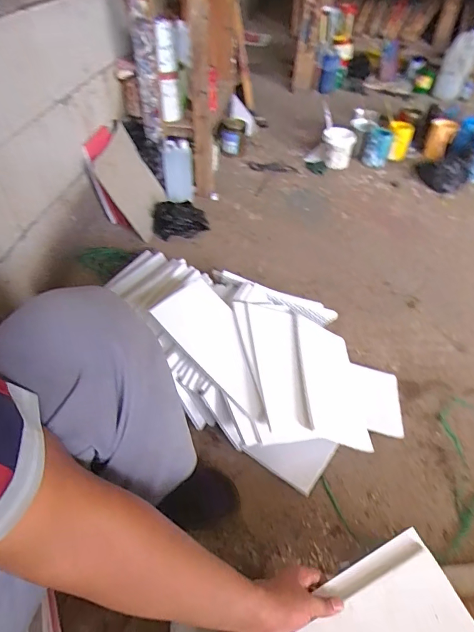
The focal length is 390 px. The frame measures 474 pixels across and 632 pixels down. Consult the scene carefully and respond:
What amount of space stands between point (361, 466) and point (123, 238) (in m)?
0.900

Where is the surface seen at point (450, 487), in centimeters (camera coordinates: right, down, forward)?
(42.3, 34.0, 78.3)

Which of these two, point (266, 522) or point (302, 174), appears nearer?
point (266, 522)

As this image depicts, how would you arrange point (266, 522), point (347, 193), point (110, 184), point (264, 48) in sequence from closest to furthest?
point (266, 522) → point (110, 184) → point (347, 193) → point (264, 48)

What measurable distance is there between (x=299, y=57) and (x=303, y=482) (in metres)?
2.029

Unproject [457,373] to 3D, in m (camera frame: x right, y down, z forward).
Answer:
(0.538, 0.140, 0.963)

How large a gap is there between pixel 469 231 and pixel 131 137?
1.160 m

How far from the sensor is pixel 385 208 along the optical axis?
1.414 m

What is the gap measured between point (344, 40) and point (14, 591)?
2.319 meters

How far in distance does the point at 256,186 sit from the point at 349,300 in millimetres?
616

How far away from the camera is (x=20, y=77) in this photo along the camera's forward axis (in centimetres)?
82.5

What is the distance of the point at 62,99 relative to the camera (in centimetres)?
98.3

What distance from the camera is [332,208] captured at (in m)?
1.398

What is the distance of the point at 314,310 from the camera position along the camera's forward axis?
922 mm

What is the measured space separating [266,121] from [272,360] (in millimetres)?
1340

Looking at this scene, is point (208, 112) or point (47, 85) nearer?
point (47, 85)

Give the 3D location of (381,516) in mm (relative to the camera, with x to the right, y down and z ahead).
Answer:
(273, 378, 746)

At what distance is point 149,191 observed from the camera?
1.260 meters

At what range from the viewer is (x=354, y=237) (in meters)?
1.297

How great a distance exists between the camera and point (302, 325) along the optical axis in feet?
2.960

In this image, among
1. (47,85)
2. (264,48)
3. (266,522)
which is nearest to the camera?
(266,522)

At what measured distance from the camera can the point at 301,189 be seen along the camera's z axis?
1.456 metres

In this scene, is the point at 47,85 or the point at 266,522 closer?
the point at 266,522
